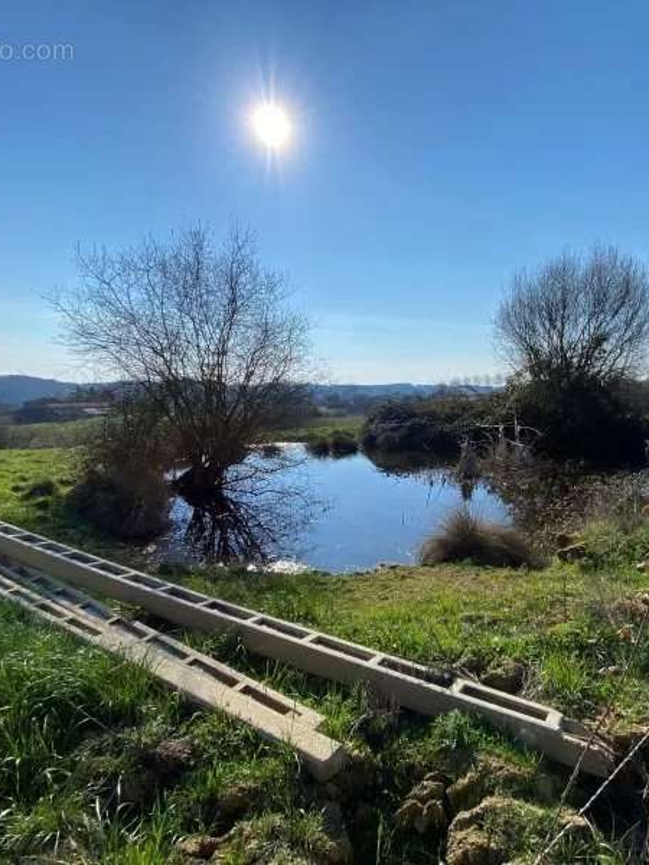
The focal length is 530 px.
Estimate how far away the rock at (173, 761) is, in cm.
240.0
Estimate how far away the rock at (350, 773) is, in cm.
240.6
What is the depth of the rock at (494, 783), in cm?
232.4
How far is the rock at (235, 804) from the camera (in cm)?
221.1
